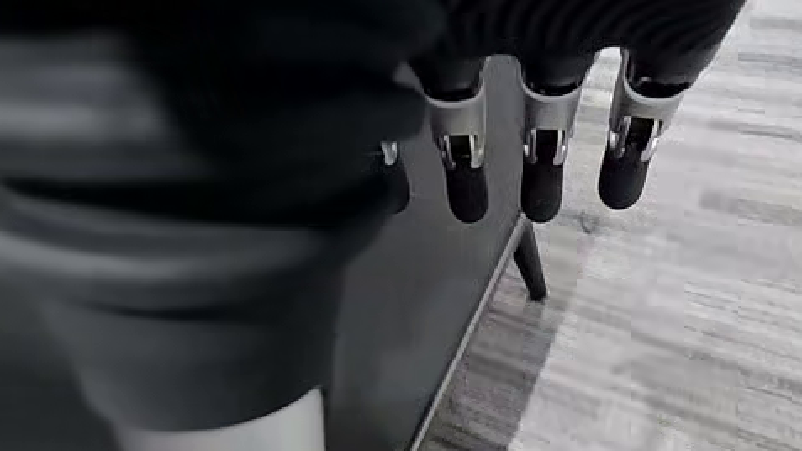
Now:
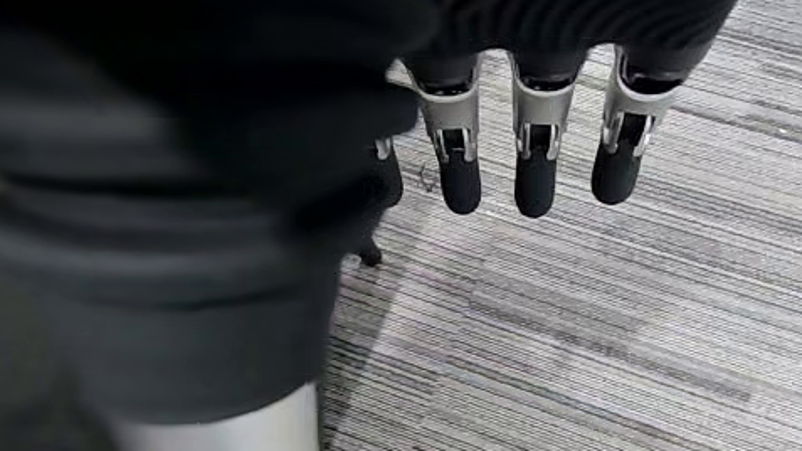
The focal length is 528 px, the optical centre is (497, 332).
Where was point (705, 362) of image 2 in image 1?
out of view
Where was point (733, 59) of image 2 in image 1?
out of view
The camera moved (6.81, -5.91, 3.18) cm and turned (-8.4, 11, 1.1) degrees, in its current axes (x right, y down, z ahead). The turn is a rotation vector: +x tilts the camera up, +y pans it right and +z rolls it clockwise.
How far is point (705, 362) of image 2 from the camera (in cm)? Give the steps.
Same point in image 1: out of view, so can't triangulate
Depth ≈ 58.6 cm
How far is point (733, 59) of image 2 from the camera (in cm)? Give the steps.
Same point in image 1: out of view, so can't triangulate
Depth ≈ 66.6 cm
